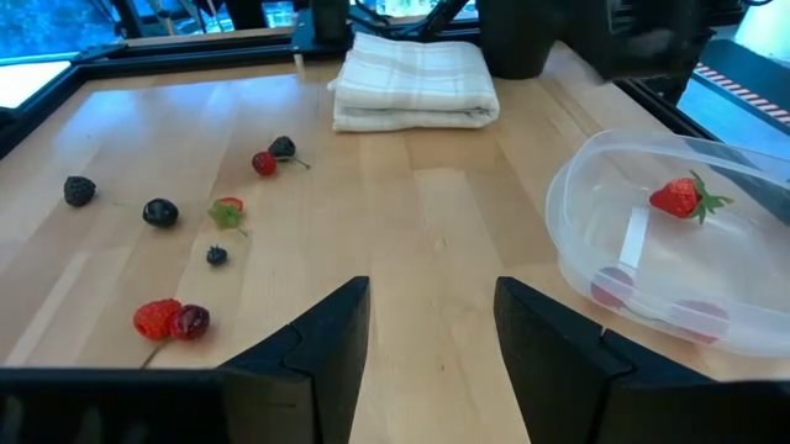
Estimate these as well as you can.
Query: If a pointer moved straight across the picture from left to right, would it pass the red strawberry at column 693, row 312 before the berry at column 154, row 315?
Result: no
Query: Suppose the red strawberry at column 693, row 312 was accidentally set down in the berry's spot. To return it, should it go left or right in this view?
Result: right
